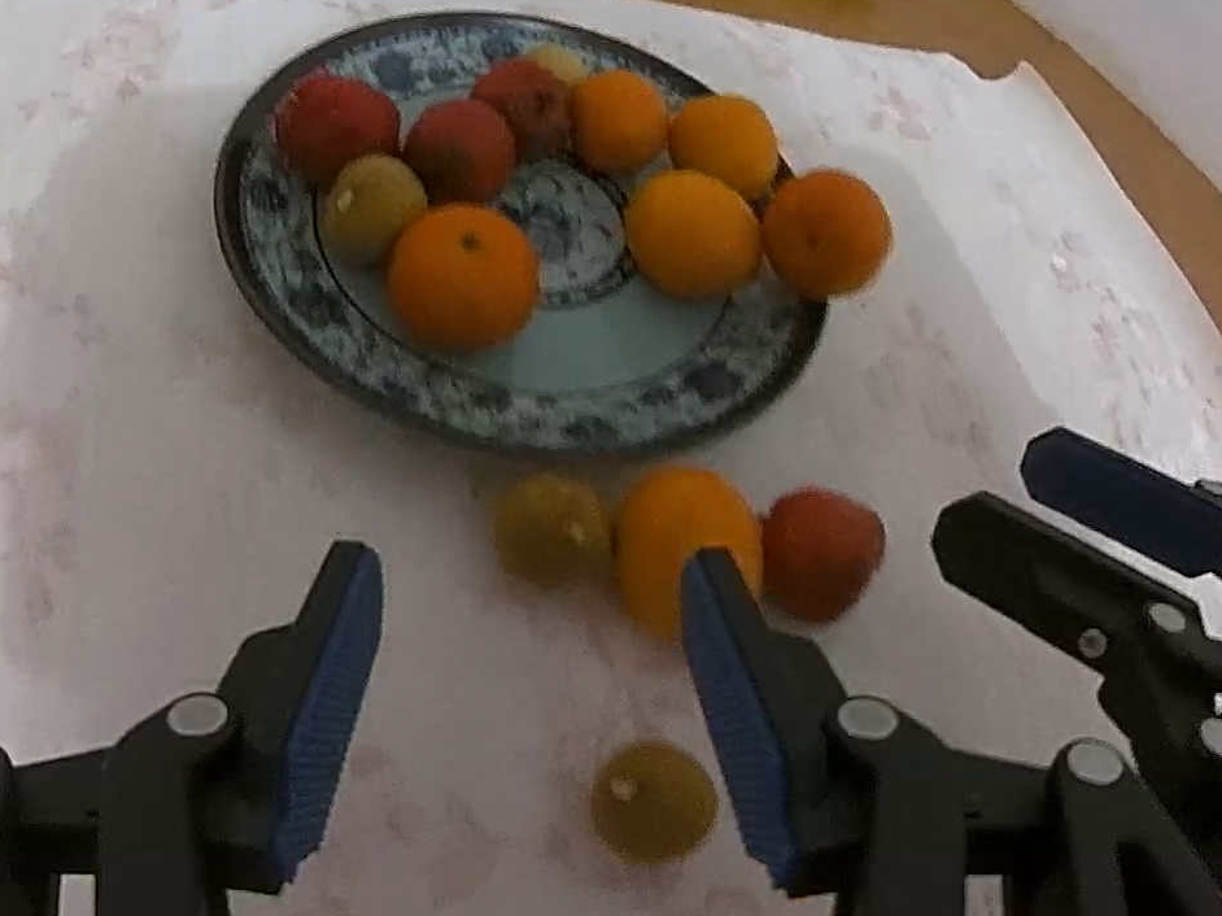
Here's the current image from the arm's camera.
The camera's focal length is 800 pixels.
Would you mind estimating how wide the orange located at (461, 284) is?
About 0.035 metres

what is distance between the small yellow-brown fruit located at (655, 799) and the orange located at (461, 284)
About 0.114 metres

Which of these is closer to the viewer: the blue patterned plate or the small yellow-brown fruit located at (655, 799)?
The small yellow-brown fruit

